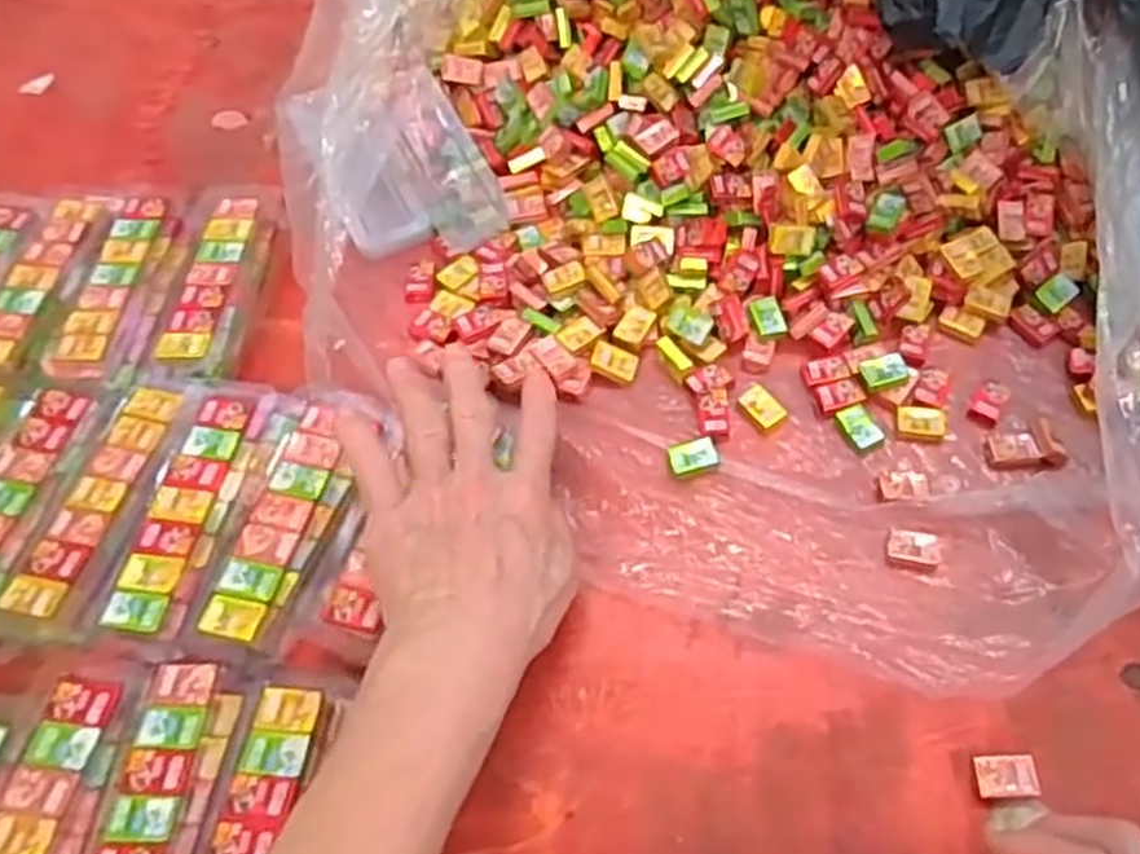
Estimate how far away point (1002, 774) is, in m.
0.390
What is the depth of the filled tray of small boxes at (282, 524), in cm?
43.8
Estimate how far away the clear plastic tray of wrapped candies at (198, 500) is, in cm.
43.8
